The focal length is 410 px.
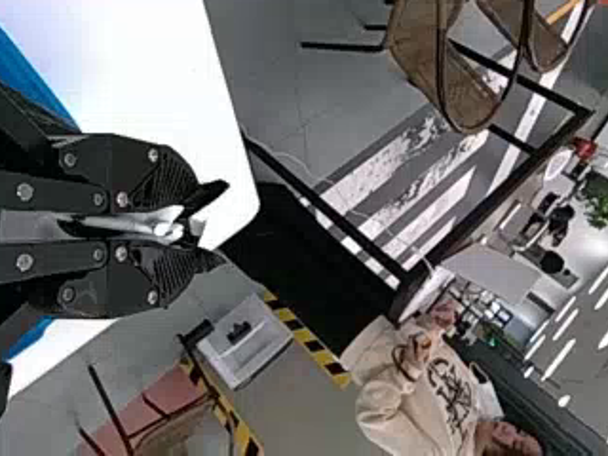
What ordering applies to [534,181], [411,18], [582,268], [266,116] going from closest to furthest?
[411,18] < [534,181] < [266,116] < [582,268]

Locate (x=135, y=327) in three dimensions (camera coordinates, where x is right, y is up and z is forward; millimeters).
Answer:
(-828, -496, 2098)

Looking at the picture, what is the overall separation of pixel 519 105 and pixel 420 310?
3796 mm

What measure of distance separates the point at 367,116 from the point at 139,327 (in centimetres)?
163.7

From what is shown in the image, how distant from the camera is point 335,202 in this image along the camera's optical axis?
2651 millimetres

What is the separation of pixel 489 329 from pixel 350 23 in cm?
837.6

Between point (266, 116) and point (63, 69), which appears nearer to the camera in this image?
point (63, 69)

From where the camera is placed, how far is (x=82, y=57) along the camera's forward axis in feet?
1.333

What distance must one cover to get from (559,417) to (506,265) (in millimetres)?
771

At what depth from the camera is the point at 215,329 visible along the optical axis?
2507 mm

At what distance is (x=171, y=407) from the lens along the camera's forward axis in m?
2.359

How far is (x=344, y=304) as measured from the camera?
158.3 cm

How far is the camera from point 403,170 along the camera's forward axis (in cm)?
308.8

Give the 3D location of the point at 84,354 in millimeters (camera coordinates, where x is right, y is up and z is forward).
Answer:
(-1008, -585, 1964)

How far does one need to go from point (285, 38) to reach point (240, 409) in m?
1.981

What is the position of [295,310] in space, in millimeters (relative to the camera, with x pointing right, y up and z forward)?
(-32, -350, 1748)

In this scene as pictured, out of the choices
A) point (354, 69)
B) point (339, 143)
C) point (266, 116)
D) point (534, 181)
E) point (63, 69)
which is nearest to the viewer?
point (63, 69)

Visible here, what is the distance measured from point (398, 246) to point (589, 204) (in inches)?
249.82

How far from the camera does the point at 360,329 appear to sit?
1.516m

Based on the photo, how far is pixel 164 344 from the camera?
2352 mm

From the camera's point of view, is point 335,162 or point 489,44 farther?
point 489,44

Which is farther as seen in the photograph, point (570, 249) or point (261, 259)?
point (570, 249)

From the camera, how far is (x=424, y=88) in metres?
1.321
